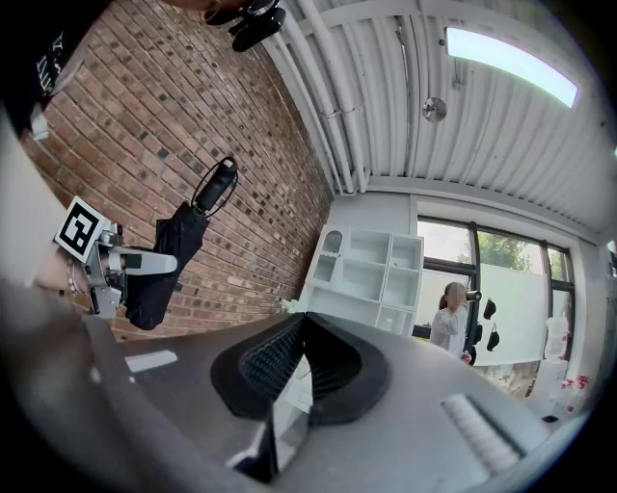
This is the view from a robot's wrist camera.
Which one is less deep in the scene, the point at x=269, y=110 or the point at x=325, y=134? The point at x=269, y=110.
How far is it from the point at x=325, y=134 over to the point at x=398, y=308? Around 1.750 m.
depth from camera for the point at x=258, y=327 Around 0.079 m.
